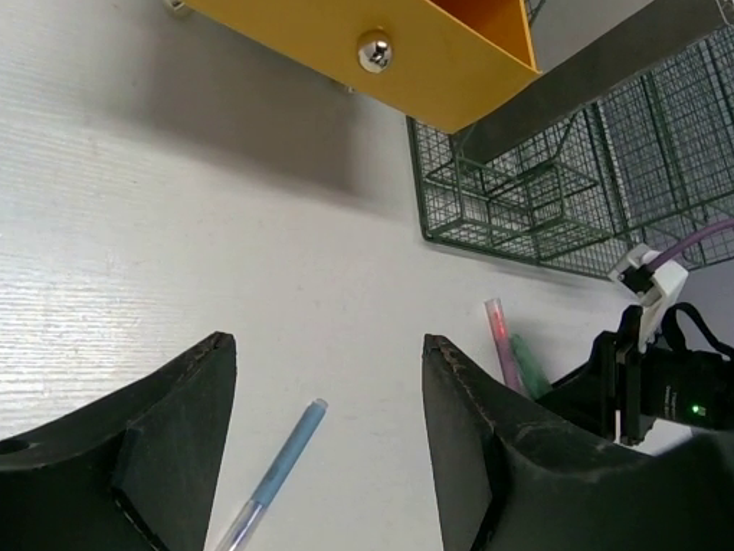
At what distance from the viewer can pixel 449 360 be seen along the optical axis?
119 mm

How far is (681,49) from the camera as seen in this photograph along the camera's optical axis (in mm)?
414

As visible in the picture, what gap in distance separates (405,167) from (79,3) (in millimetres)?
290

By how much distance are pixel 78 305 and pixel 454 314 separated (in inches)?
12.32

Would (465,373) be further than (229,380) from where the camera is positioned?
No

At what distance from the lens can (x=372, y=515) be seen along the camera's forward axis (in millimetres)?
393

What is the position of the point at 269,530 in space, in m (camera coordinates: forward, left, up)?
(0.344, 0.060, -0.157)

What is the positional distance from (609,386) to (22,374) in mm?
412

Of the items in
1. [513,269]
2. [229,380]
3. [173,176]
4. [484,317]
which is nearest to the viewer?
[229,380]

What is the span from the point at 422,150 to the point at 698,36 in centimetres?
23.8

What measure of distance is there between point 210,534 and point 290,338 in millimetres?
134

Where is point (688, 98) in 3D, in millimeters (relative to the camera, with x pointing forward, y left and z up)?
(799, -448, 247)

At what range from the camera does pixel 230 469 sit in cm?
34.0

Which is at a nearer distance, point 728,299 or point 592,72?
point 592,72

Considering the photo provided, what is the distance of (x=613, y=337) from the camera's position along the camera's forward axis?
0.450m

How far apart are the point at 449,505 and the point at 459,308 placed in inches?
16.48

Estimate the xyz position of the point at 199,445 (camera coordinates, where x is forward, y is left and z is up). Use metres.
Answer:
(0.112, 0.034, -0.034)

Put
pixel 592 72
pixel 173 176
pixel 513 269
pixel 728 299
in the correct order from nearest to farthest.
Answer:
pixel 173 176, pixel 592 72, pixel 513 269, pixel 728 299

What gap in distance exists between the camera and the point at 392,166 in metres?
0.520

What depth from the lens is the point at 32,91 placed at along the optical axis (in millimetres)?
332

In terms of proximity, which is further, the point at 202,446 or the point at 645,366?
the point at 645,366

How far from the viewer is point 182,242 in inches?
14.38

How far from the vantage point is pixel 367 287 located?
45.5cm
